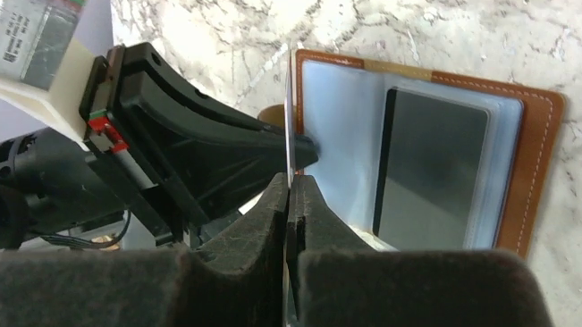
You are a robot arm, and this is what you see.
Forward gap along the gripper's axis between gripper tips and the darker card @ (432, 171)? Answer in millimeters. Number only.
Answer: 23
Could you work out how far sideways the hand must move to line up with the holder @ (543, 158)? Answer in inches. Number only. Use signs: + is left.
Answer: -3.9
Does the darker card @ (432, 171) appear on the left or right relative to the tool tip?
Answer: right
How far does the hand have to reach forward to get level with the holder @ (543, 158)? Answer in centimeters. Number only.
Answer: 0.9
